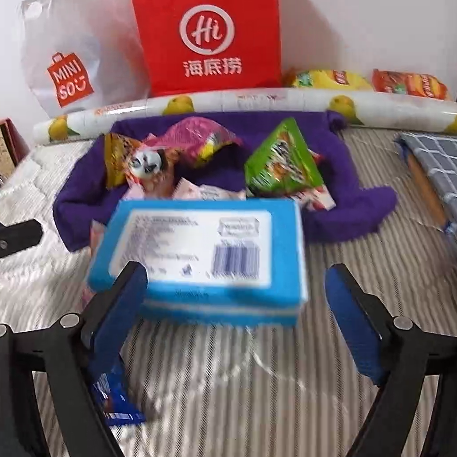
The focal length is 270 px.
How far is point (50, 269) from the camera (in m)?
0.24
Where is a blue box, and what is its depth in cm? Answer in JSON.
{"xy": [205, 247], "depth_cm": 18.5}
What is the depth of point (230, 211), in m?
0.21
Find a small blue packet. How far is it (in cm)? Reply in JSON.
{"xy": [114, 397], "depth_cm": 13.9}
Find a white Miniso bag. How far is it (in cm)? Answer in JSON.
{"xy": [72, 39], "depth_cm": 33.8}
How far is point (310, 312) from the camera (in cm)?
20.1
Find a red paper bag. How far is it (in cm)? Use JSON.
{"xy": [209, 25], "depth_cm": 35.7}
